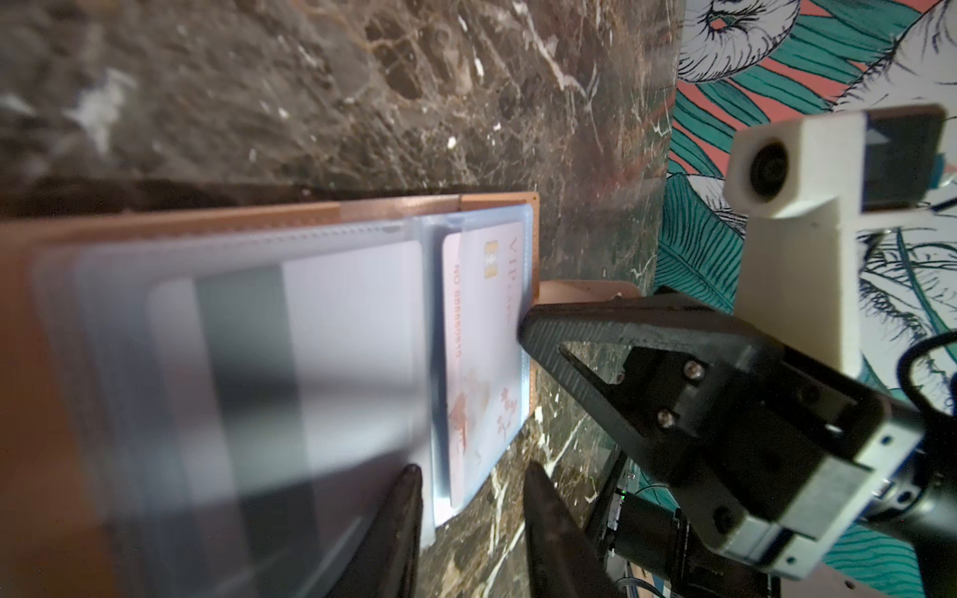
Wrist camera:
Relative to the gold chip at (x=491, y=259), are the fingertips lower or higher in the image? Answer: lower
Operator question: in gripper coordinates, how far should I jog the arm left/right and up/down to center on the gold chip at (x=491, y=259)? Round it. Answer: right: 1 centimeter, up: 4 centimeters
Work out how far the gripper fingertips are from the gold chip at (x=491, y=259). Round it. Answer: 6 centimeters
